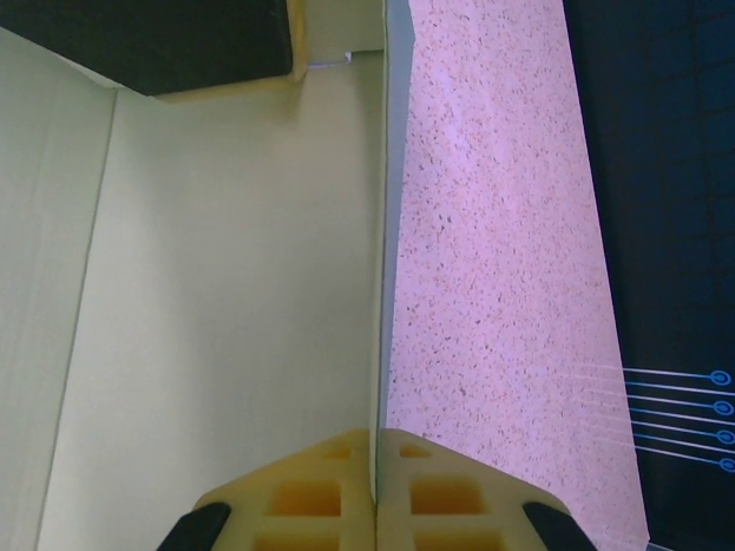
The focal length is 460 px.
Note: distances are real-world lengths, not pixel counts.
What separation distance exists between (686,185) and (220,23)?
1.593 feet

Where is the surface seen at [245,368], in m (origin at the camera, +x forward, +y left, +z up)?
(0.141, 0.037, -0.029)

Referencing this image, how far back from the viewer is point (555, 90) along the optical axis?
1.330 ft

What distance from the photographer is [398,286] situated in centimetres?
25.1

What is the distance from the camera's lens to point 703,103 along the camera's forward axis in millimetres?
403

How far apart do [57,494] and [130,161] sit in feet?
0.35

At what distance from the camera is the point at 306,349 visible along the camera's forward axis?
0.14 meters

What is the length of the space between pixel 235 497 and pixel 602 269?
19.25 inches

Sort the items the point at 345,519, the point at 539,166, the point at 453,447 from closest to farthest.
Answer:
the point at 345,519 → the point at 453,447 → the point at 539,166

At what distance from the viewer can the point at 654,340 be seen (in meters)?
0.51

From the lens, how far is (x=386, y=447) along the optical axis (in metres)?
0.08

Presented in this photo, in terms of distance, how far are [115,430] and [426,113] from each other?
8.87 inches

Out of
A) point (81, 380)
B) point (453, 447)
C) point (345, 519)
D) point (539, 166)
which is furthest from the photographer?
point (539, 166)

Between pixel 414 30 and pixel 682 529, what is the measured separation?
659mm

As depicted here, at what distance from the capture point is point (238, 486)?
0.222ft

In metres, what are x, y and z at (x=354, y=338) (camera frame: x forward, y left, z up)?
(0.138, 0.004, -0.019)

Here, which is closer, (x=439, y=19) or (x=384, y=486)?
(x=384, y=486)

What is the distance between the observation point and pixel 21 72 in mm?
128

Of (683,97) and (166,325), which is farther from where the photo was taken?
(683,97)

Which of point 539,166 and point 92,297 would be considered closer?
point 92,297

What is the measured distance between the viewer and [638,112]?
17.21 inches

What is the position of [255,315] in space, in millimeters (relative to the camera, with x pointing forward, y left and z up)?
(143, 35, -12)

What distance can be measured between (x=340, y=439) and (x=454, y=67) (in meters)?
0.27
